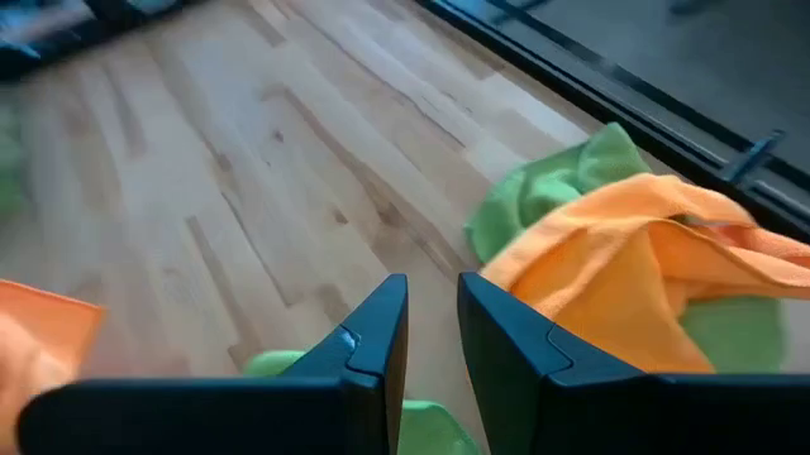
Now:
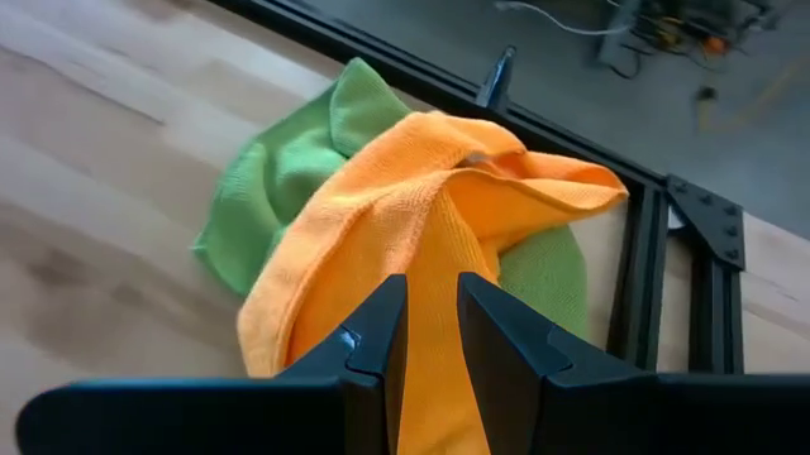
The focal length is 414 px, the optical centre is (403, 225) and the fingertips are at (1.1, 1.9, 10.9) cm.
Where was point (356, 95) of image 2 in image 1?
[604, 150]
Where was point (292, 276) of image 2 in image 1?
[523, 256]
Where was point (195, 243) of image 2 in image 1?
[466, 224]
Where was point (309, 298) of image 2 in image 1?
[529, 272]
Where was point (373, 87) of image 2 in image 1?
[621, 147]
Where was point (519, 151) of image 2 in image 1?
[745, 224]
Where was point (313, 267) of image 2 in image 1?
[538, 254]
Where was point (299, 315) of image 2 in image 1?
[520, 280]
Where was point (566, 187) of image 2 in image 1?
[776, 263]
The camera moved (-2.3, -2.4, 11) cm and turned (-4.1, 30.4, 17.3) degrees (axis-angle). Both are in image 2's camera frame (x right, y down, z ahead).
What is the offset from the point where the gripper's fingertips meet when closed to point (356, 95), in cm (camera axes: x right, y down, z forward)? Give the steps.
Same point in image 1: (604, 150)
Lens distortion: small, but the point shifts too little to triangulate reliably
Depth ≈ 29.4 cm
Right of the camera = (x - centre x) * depth / focal length = (356 - 403) * 29.4 / 414 = -3.3 cm
Down from the camera = (y - centre y) * depth / focal length = (95 - 225) * 29.4 / 414 = -9.2 cm
From the fingertips = (right, down, depth) - fingertips = (-3.3, -9.2, 29.4) - (1.1, 1.9, 10.9) = (-4.4, -11.1, 18.5) cm
Between the fingers? no
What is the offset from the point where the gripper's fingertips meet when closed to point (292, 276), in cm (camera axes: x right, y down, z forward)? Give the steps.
Same point in image 1: (523, 256)
Lens distortion: small
Without the rotation = (523, 256) rotated by (4.1, -30.4, -17.3) degrees = (300, 223)
Shift in y = 223 - 276 = -53 px
Pixels from centre = 223 - 225 = -2 px
Depth = (focal length * move down - pixels from centre * move ahead) / shift = (414 * (-2.4) - (-2) * 11) / (-53) = (-993.6 - (-22)) / (-53) = -971.6 / (-53) = 18.3 cm
Right of the camera = (x - centre x) * depth / focal length = (292 - 403) * 18.3 / 414 = -4.9 cm
Down from the camera = (y - centre y) * depth / focal length = (276 - 225) * 18.3 / 414 = 2.3 cm
From the fingertips = (right, down, depth) - fingertips = (-4.9, 2.3, 18.3) - (1.1, 1.9, 10.9) = (-6.0, 0.4, 7.4) cm
Between the fingers? no
